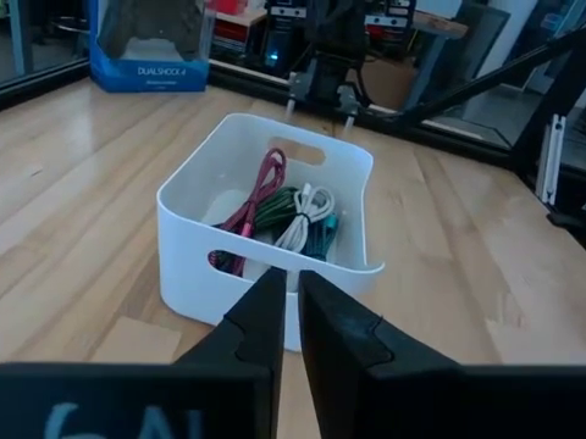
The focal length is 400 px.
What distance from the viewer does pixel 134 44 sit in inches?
22.08

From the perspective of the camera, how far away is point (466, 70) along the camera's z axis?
284.1 centimetres

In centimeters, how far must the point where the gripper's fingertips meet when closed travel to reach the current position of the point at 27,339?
18.6

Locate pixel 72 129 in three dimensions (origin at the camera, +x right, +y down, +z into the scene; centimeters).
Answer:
(-25.0, -10.2, 42.8)

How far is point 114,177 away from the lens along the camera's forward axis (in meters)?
0.37

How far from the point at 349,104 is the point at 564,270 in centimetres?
41.6

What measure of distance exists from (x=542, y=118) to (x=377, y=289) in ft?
1.78

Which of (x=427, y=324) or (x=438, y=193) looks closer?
(x=427, y=324)

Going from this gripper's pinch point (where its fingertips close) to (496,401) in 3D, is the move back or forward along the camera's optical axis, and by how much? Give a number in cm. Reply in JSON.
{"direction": "back", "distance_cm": 7.3}

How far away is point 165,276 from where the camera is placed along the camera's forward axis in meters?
0.24

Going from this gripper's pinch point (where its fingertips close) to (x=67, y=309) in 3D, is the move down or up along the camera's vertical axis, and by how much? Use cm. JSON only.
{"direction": "down", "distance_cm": 3.6}

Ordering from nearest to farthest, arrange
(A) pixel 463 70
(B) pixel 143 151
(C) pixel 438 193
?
(B) pixel 143 151
(C) pixel 438 193
(A) pixel 463 70

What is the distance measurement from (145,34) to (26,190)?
0.35m

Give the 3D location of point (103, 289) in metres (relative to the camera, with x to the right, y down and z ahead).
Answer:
(-0.127, 0.047, 0.254)

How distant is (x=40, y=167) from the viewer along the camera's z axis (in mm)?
349

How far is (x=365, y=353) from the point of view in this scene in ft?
0.21

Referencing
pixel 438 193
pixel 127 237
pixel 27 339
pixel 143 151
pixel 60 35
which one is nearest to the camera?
pixel 27 339

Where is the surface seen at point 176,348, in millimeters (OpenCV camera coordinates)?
(-71, 78, 234)

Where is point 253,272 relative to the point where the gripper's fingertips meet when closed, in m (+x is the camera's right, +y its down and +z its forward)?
(-0.026, 0.012, 0.131)

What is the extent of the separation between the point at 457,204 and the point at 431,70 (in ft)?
6.62

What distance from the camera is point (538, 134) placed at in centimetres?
70.3

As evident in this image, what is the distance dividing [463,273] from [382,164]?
0.794 ft

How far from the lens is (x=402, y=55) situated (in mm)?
2409

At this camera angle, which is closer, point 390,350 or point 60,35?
point 390,350

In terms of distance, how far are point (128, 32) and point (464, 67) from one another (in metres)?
2.80

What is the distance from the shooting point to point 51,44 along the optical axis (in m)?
3.07

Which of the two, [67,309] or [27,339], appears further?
[67,309]
